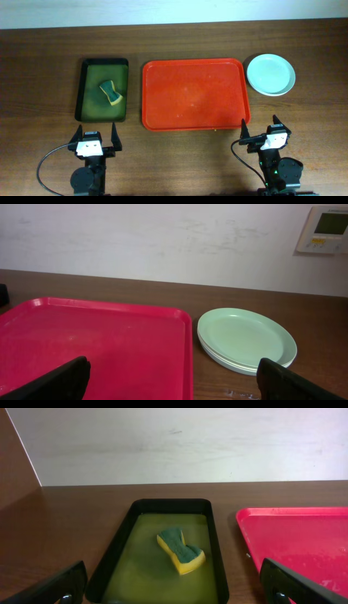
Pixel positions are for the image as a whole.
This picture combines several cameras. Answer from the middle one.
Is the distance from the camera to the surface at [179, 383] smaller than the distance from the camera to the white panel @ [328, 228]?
yes

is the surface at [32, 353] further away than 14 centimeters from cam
yes

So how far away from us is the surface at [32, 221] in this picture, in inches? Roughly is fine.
22

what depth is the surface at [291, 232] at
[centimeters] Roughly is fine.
51

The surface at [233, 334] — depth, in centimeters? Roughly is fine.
38

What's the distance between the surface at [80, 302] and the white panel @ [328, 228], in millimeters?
705

